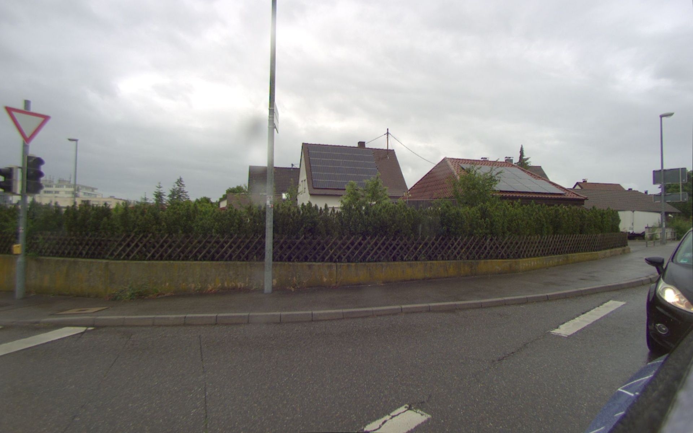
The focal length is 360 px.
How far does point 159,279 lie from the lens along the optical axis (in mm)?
7753

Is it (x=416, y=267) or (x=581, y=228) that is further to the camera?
(x=581, y=228)

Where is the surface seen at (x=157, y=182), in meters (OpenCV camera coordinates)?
(-20.14, -3.10, 39.19)

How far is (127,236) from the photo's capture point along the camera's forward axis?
792cm

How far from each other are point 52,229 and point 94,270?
2.04 meters

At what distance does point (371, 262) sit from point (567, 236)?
6.96m

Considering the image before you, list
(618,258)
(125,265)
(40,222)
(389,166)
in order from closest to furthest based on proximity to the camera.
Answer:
1. (125,265)
2. (40,222)
3. (618,258)
4. (389,166)

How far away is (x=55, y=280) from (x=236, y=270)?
14.3 ft

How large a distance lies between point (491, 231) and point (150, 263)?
325 inches

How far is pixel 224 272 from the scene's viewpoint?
7.73 meters

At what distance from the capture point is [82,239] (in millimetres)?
8134

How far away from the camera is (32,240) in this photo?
8663 millimetres

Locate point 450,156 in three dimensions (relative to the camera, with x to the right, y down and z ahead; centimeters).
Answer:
(673, -337, 2226)

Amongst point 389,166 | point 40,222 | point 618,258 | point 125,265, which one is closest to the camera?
point 125,265

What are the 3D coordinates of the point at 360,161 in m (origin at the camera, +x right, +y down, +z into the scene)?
(1.71, -4.62, 33.64)

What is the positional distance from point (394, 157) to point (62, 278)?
1188 inches

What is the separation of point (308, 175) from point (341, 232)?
23.3 metres

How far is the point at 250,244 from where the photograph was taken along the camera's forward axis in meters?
7.83

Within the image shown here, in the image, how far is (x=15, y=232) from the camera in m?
8.68

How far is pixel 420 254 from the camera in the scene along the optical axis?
843cm

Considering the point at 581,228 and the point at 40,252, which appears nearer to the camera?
the point at 40,252

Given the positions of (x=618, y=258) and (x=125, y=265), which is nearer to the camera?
(x=125, y=265)

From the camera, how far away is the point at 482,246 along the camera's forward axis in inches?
371
